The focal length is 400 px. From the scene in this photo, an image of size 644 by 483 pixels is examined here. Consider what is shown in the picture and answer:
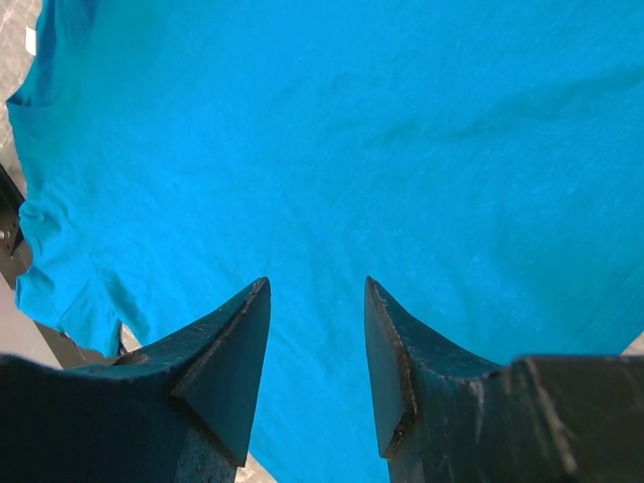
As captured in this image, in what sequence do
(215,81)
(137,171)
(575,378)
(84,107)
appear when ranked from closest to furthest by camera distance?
(575,378) < (215,81) < (137,171) < (84,107)

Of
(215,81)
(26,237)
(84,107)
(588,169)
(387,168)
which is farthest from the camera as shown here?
(26,237)

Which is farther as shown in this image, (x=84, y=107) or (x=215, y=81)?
(x=84, y=107)

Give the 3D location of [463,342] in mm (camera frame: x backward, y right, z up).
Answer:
(-240, 81, -63)

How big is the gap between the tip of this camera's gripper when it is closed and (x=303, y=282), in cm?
14.6

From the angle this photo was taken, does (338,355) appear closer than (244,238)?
Yes

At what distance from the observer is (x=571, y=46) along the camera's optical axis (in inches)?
7.62

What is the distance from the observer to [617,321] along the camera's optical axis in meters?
0.199

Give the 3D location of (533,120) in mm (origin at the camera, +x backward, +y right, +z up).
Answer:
(-206, 107, 62)

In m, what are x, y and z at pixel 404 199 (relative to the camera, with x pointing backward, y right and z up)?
(-0.247, 0.046, 0.025)

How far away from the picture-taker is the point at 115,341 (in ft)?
1.404

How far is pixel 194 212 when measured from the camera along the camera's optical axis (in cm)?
34.1

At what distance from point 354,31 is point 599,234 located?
0.183 metres

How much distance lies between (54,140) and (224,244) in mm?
268

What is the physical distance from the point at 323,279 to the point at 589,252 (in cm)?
16.2

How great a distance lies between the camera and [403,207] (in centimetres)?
24.8

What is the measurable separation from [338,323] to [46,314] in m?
0.394

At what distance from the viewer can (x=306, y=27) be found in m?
0.264

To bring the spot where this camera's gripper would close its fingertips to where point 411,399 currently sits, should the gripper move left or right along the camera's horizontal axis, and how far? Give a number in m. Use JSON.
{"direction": "right", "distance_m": 0.018}

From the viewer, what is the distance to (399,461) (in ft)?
0.235

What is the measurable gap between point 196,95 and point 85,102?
16.3 centimetres

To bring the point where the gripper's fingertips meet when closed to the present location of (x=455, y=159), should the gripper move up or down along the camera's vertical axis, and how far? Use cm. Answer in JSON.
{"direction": "up", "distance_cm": 6.5}

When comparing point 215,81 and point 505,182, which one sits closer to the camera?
point 505,182

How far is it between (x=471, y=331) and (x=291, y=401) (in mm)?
158

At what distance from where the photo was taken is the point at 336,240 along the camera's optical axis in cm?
27.5

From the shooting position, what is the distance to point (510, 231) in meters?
0.218

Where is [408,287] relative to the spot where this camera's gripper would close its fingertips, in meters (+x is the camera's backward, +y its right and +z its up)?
(-0.104, 0.055, -0.012)
